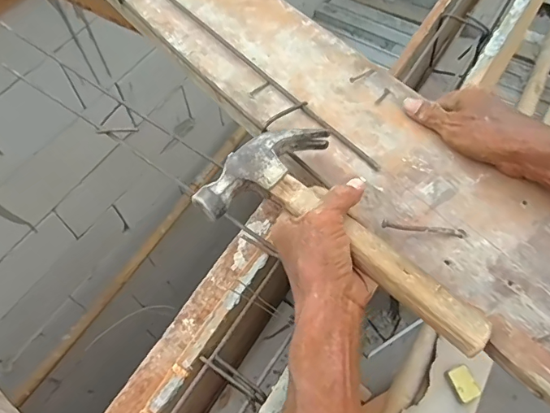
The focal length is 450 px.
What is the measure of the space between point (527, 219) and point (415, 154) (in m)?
0.115

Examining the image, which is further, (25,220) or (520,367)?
(25,220)

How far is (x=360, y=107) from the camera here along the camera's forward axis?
0.476 metres

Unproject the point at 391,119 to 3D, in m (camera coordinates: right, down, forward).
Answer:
(0.121, -0.090, 0.468)

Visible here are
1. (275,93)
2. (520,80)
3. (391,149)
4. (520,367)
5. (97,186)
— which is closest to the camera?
(520,367)

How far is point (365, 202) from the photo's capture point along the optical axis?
412 millimetres

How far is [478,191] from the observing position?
0.415 meters

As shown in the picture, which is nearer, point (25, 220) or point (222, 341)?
point (222, 341)

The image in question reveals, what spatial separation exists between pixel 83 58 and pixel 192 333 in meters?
1.006

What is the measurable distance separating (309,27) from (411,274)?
0.348 meters

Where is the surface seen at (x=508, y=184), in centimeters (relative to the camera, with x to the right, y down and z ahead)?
(21.6, -2.1, 41.7)

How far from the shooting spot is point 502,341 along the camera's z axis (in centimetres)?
34.1

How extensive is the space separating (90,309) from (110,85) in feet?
2.746

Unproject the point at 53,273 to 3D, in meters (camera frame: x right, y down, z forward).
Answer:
(-0.805, 0.243, 1.643)

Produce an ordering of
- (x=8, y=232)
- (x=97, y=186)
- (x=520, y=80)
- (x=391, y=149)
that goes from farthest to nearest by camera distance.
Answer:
1. (x=520, y=80)
2. (x=97, y=186)
3. (x=8, y=232)
4. (x=391, y=149)

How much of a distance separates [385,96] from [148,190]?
4.763ft

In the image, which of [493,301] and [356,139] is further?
[356,139]

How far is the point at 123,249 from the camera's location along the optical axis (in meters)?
1.825

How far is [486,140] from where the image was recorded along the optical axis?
0.401 meters

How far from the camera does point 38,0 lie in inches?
41.58

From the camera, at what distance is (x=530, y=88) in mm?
1991

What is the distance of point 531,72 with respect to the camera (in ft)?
6.586

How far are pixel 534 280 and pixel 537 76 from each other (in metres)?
1.981
